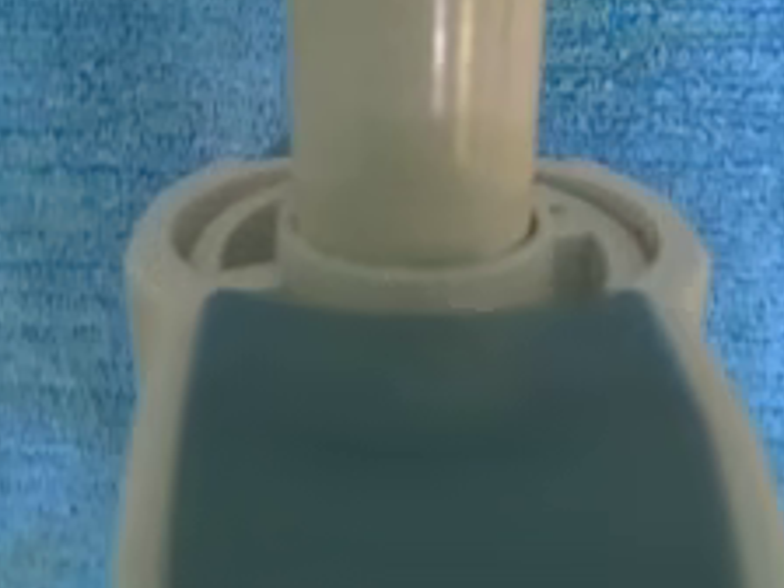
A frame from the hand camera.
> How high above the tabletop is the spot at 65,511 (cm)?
0.0 centimeters.
